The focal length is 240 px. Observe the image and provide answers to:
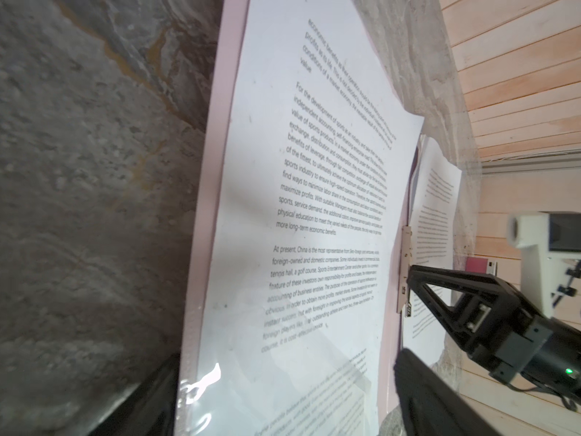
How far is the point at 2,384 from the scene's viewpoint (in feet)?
0.226

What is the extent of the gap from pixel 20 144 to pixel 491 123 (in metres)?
0.835

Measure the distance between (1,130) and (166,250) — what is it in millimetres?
56

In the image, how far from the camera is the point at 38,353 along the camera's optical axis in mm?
74

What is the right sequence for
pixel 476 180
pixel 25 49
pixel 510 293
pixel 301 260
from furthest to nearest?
pixel 476 180
pixel 510 293
pixel 301 260
pixel 25 49

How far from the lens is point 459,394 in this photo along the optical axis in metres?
0.695

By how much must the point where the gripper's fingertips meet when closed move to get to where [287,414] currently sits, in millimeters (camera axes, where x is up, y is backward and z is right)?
(-51, -43, -1)

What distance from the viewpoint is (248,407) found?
117 millimetres

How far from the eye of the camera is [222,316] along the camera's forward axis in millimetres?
109

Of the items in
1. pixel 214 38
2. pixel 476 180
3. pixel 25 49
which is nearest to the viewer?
pixel 25 49

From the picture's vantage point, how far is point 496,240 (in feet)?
2.415

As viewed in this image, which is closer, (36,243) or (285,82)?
(36,243)

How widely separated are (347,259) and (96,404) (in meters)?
0.150

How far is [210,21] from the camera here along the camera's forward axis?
0.108m

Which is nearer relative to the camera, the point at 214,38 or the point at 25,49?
the point at 25,49

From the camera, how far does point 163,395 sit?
0.076m

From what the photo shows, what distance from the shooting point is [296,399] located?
141 mm

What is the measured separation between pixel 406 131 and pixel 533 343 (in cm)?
21.0

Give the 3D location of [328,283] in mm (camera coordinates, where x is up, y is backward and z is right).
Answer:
(-41, -163, 25)

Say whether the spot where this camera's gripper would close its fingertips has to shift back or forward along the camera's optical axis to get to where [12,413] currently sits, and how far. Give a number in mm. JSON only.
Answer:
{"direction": "back", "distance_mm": 22}

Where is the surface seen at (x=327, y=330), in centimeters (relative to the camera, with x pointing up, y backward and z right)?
(-7.2, -16.4, 2.5)

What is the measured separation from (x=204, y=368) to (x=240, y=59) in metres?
0.127

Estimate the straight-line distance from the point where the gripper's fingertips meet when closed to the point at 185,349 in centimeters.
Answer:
4.2

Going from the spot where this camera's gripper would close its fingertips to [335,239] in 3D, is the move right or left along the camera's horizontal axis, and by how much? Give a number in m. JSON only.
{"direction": "right", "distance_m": 0.032}

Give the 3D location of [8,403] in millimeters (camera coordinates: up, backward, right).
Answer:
(-51, -70, -83)

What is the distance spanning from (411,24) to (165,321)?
365mm
